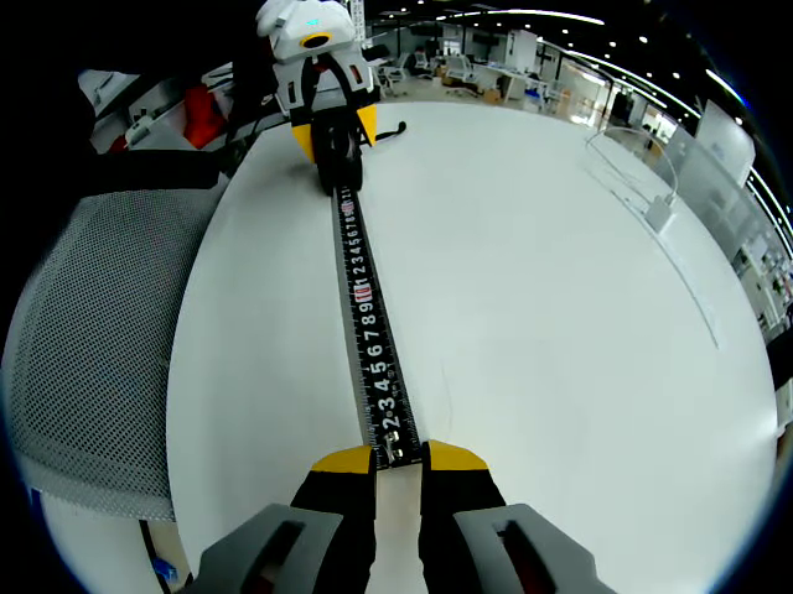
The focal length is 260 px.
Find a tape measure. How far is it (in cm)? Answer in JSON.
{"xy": [384, 405], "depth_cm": 12.9}
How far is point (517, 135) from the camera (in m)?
0.342
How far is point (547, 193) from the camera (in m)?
0.245
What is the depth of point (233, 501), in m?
0.104
